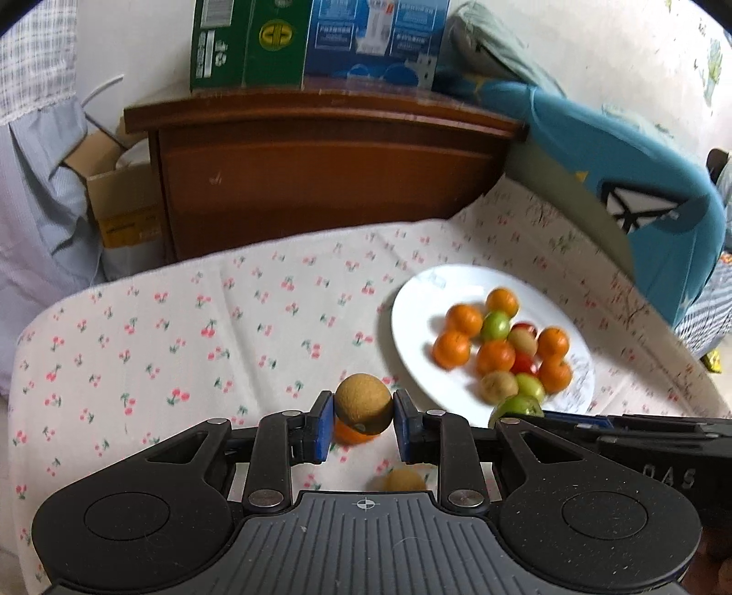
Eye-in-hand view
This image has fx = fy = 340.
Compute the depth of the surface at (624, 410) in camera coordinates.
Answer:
257 millimeters.
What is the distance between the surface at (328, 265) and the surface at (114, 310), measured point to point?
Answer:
220 millimeters.
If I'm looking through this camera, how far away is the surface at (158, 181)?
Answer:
304 millimeters.
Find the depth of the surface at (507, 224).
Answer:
410 millimeters.
